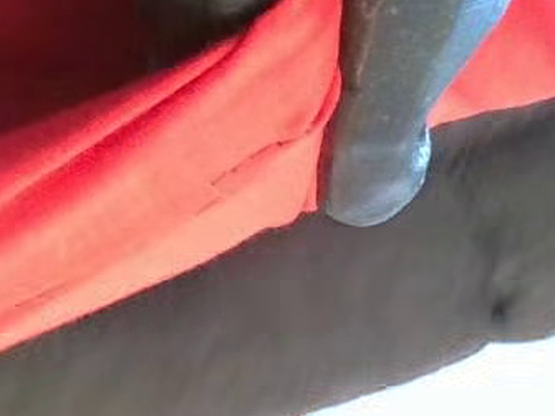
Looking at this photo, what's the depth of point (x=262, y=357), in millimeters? About 626 mm
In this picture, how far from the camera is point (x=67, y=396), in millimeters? About 589 mm
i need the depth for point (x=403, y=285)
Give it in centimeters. About 67.7 cm
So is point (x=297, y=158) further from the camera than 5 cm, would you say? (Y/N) Y
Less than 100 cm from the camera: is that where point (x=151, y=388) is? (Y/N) Y
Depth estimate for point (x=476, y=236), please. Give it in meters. About 0.699 m
